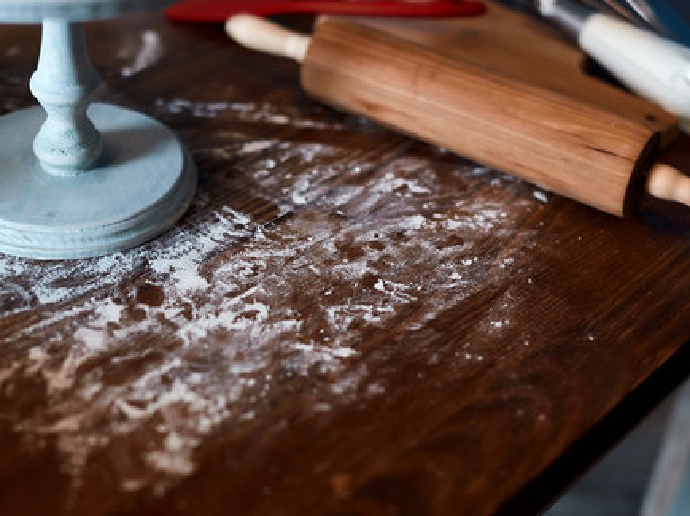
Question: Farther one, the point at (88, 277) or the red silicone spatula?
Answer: The red silicone spatula.

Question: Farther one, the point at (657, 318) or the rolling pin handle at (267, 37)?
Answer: The rolling pin handle at (267, 37).

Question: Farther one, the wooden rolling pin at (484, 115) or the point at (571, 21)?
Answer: The point at (571, 21).

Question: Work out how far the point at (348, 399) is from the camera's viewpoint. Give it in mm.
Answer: 787 mm.

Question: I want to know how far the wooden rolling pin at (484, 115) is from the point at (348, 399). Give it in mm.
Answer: 261 mm.

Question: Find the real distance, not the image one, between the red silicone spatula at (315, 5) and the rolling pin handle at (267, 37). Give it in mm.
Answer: 115 mm.

